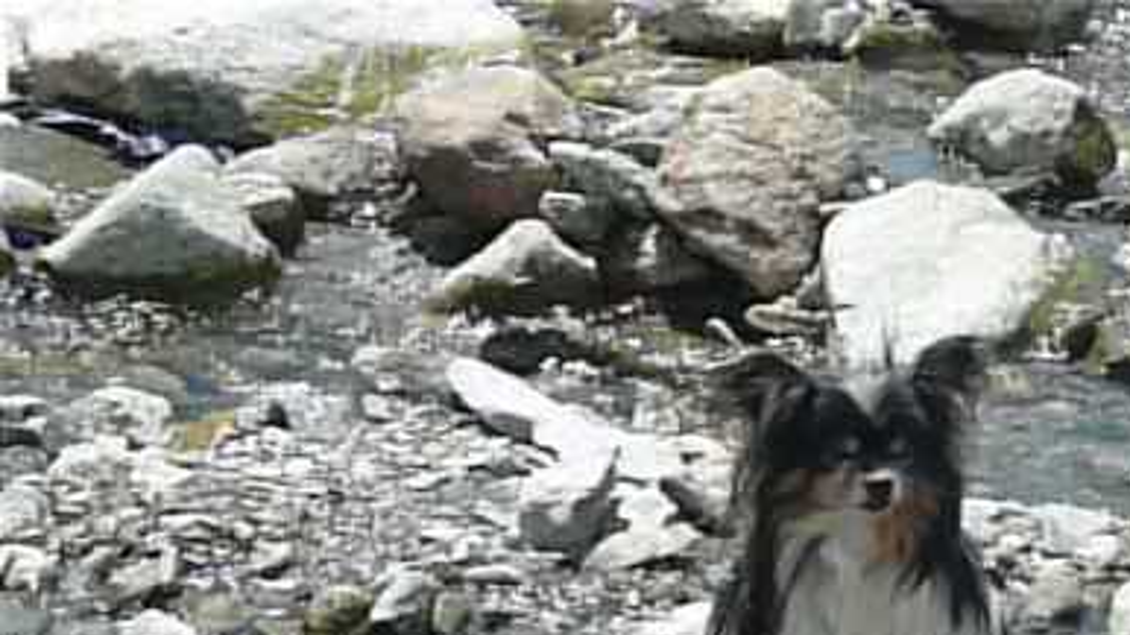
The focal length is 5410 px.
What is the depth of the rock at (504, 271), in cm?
580.7
